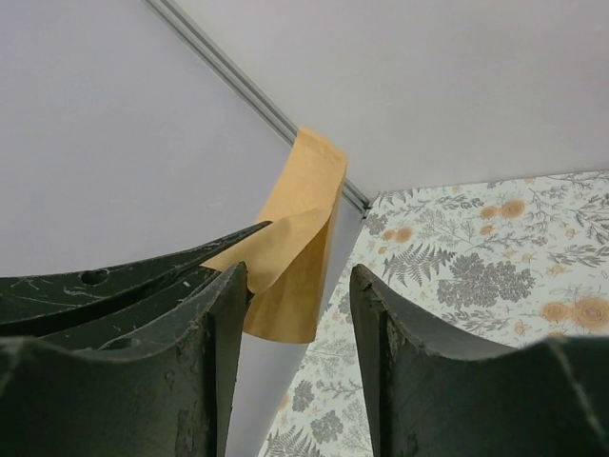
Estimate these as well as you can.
[INFO] nearer item, the spot at pixel (301, 25) vs the spot at pixel (432, 23): the spot at pixel (432, 23)
[INFO] camera range to the spot at pixel (153, 422): 2.4 in
[INFO] camera-to-spot at pixel (423, 185) distance: 32.3 in
[INFO] farther of the spot at pixel (20, 110) and the spot at pixel (233, 366): the spot at pixel (20, 110)
[INFO] the spot at pixel (367, 49) distance to camera: 23.0 in
